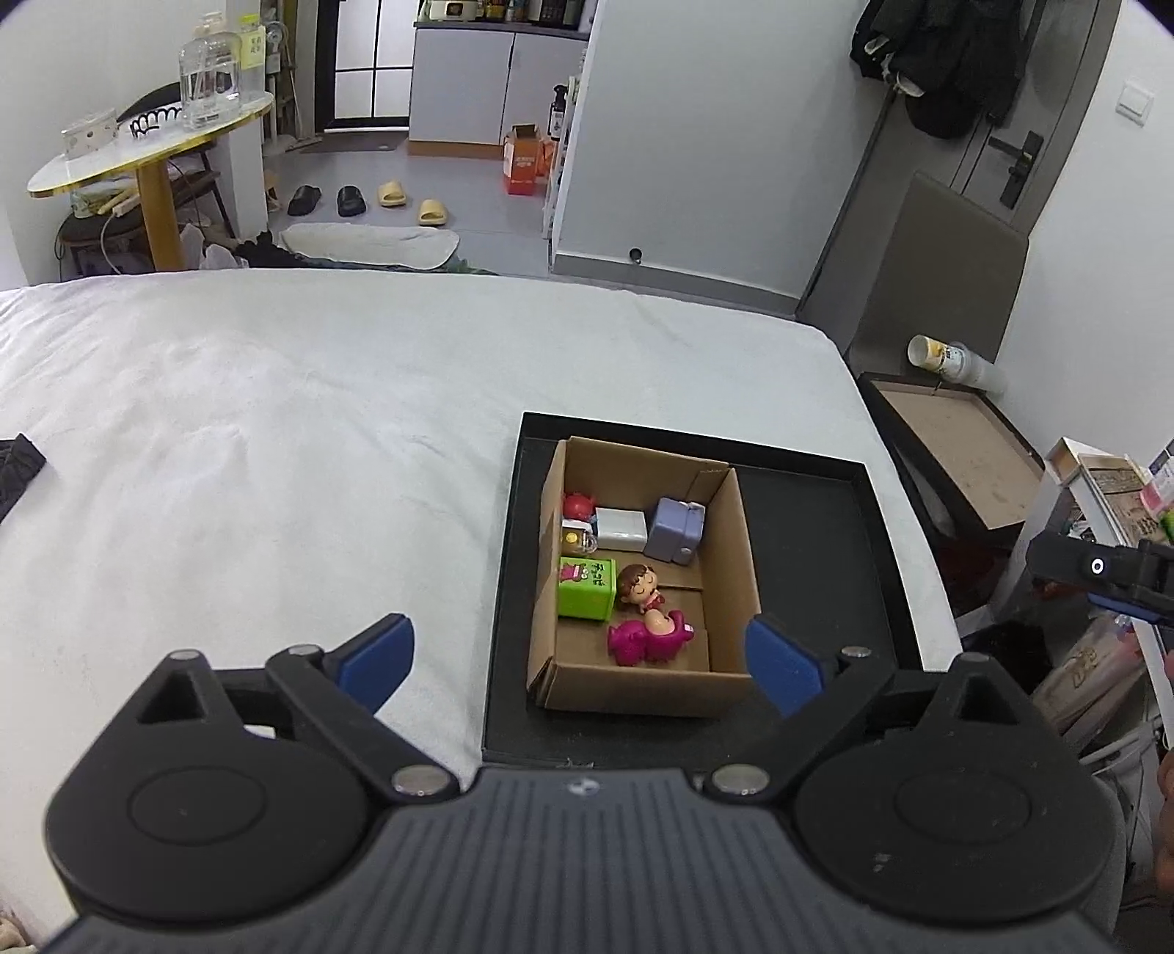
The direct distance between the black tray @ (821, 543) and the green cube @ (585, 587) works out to 27.1cm.
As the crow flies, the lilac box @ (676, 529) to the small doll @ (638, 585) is 5.7cm.
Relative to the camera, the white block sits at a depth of 43.7cm.
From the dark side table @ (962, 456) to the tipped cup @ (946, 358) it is 19.9cm.
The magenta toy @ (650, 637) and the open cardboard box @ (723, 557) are 8.6cm apart.
